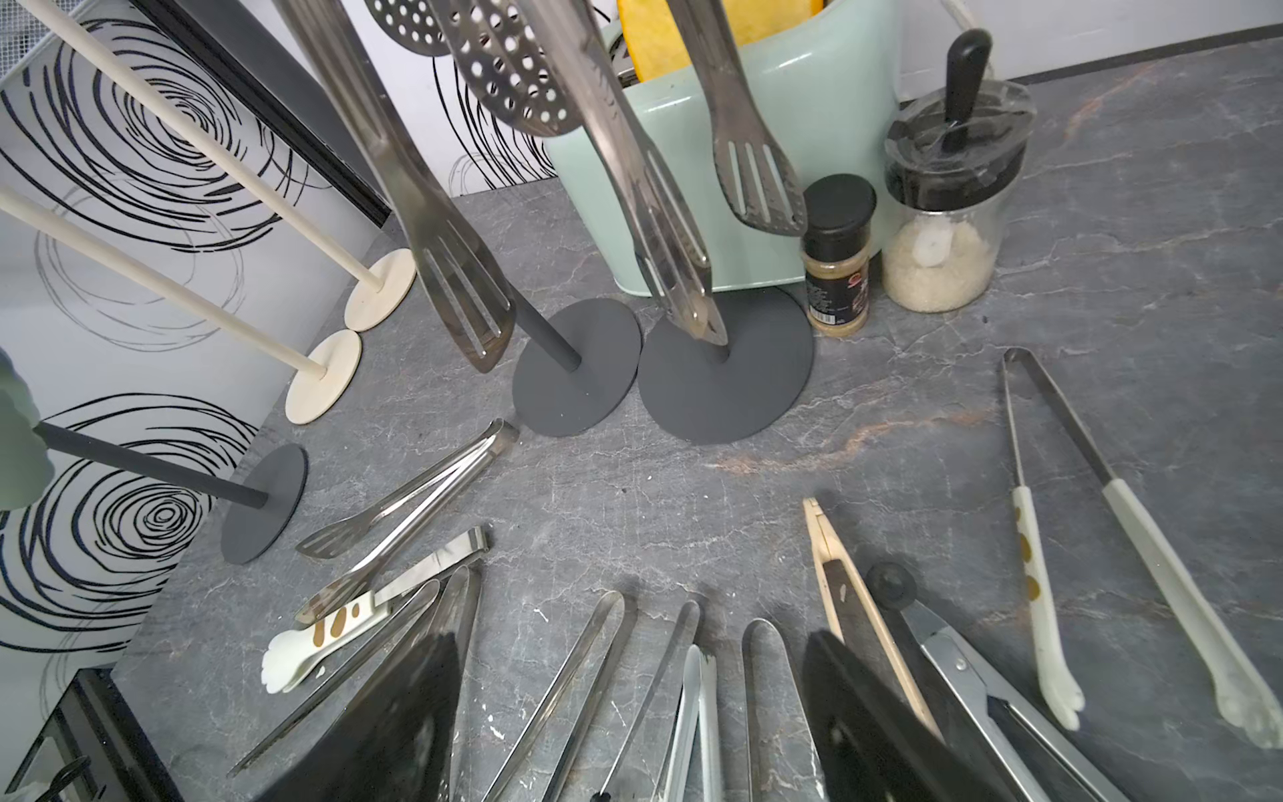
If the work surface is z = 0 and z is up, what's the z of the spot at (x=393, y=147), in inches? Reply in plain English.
Its height is 10.0 inches.

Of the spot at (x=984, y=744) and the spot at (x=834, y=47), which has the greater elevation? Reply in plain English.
It's the spot at (x=834, y=47).

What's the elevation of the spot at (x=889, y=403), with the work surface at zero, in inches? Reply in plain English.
Its height is 0.0 inches.

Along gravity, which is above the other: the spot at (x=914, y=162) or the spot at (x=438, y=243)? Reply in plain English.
It's the spot at (x=438, y=243).

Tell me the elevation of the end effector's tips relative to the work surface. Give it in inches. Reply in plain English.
The drop is 8.0 inches.

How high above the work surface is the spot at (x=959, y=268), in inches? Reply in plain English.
Its height is 1.5 inches.

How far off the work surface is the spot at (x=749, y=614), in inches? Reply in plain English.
Its height is 0.0 inches.

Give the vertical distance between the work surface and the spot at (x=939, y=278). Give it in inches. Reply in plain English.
It's 1.3 inches up.

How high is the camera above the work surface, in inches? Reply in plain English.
The camera is at 11.8 inches.

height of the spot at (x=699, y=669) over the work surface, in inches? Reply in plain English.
It's 0.9 inches up.

